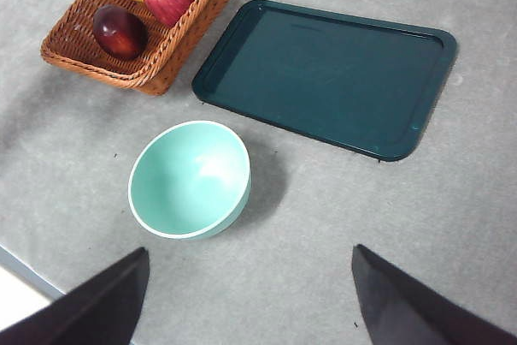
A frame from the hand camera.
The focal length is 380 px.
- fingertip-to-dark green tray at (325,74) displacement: right: 0.084m, up: 0.011m, forward: 0.337m
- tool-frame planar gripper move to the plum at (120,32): left: 0.163m, up: 0.053m
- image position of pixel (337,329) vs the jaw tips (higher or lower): lower
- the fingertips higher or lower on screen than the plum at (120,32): lower
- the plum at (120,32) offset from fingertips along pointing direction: 0.408m
